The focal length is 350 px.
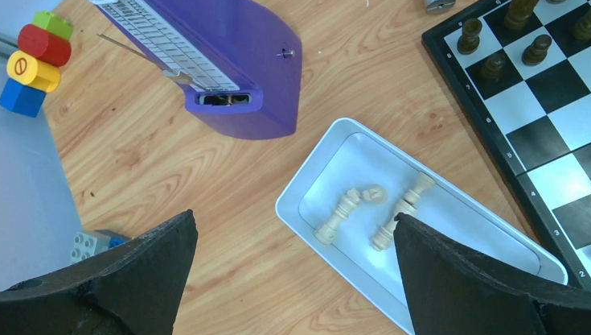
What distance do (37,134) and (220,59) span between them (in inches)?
16.51

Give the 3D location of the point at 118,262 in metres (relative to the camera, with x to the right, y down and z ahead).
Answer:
(-0.046, 0.025, 0.089)

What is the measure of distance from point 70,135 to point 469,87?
1.568 ft

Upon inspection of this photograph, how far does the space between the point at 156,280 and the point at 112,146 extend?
38.3cm

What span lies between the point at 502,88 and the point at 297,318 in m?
0.266

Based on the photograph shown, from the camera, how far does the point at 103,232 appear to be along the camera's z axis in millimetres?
402

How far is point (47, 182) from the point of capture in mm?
484

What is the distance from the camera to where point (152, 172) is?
40.7 cm

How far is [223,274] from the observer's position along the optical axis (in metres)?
0.357

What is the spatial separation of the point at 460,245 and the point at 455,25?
0.821 feet

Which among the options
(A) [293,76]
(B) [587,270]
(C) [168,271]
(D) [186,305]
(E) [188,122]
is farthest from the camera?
(E) [188,122]

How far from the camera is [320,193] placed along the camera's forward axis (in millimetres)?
330

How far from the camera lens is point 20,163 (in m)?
0.464

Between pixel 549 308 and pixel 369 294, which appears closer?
pixel 549 308

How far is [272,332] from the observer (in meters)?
0.331

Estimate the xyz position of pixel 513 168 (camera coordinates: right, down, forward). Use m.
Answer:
(0.167, 0.001, 0.264)

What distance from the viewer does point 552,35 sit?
26.7cm

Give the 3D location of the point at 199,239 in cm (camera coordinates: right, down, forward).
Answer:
(-10.3, 7.8, 37.3)

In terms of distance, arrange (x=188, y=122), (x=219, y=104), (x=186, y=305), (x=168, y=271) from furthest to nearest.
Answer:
(x=188, y=122) > (x=186, y=305) > (x=219, y=104) > (x=168, y=271)

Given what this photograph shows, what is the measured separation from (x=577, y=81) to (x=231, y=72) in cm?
25.9

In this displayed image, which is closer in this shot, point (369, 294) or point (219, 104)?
point (369, 294)

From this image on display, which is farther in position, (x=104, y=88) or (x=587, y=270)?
(x=104, y=88)

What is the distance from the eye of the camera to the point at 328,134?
279 millimetres
